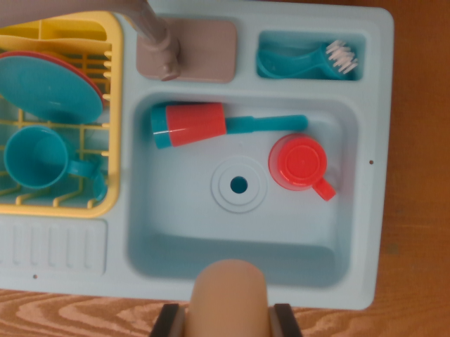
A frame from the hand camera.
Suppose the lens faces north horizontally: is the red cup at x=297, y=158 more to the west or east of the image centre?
East.
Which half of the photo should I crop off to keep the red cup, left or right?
Left.
